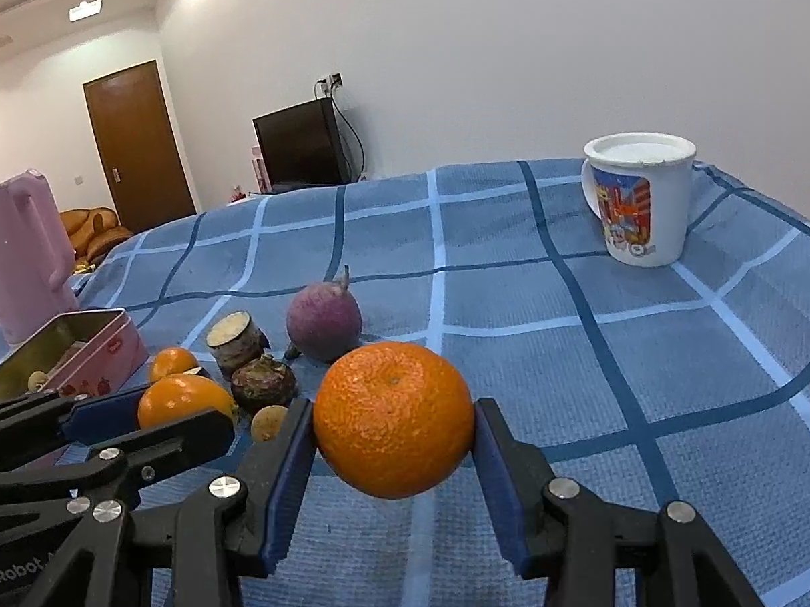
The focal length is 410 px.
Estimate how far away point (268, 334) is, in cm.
31.5
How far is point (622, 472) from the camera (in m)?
0.147
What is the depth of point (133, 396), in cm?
14.5
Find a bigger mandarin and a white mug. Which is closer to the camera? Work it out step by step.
Bigger mandarin: at (394, 410), depth ~ 10.1 cm
White mug: at (636, 175), depth ~ 25.3 cm
Compare the depths: 10.1 < 25.3
Closer to the camera: bigger mandarin
